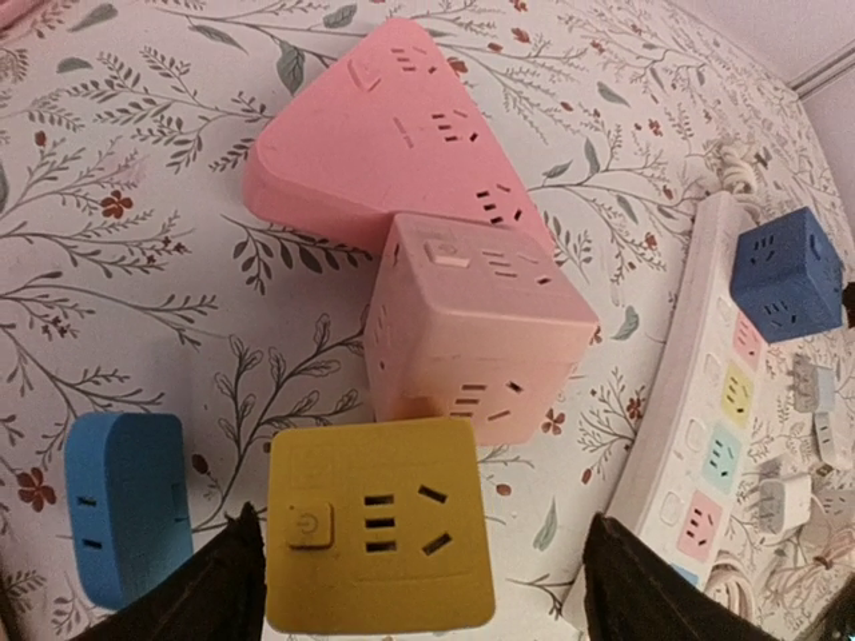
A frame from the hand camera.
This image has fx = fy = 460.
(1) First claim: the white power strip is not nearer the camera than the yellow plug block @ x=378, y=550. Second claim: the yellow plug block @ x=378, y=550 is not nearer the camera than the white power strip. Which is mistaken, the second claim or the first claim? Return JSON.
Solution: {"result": "the second claim"}
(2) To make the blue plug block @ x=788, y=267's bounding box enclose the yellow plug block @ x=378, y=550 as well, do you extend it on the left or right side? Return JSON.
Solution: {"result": "left"}
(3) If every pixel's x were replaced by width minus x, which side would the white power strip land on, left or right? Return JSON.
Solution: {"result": "left"}
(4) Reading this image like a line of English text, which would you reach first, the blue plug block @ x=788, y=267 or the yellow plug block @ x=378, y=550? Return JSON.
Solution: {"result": "the yellow plug block"}
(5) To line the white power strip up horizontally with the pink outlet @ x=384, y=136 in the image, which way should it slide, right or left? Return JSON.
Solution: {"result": "left"}
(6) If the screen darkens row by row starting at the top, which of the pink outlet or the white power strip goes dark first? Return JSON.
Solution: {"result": "the pink outlet"}
